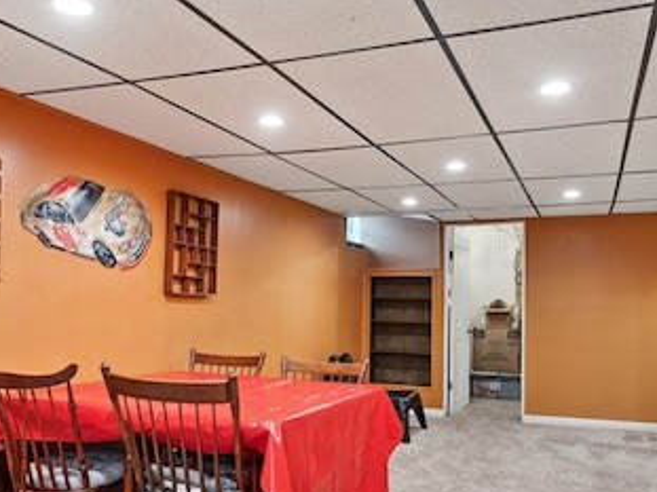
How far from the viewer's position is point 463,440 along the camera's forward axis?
5692 millimetres

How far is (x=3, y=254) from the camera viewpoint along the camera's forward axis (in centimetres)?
279

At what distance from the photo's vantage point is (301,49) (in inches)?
92.6

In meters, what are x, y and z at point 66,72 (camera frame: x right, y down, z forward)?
(-1.06, -0.69, 2.59)

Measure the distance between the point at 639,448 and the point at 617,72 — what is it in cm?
404

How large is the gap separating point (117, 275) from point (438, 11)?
2224 millimetres

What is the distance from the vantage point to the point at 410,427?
612cm

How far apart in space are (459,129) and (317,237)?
283cm

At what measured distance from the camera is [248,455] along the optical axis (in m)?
2.39

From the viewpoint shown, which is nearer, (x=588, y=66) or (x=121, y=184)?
(x=588, y=66)

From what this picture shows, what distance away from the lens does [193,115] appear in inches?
124

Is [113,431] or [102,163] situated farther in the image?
[102,163]

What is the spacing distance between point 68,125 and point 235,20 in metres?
1.46

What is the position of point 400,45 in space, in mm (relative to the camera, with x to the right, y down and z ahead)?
(249, -703, 2323)

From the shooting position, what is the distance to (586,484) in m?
4.33

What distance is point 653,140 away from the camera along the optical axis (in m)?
3.60

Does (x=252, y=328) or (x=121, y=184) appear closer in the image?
(x=121, y=184)

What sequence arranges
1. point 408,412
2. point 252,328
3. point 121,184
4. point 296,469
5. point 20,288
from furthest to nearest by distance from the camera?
point 408,412
point 252,328
point 121,184
point 20,288
point 296,469

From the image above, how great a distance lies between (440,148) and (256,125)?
3.74ft

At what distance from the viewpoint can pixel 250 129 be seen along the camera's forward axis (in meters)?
3.40

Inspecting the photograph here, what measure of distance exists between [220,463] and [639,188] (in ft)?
13.4

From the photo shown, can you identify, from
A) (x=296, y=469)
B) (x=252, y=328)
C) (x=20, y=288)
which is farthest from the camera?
(x=252, y=328)

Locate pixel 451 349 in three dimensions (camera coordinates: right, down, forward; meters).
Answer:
(1.32, 1.14, 6.98)
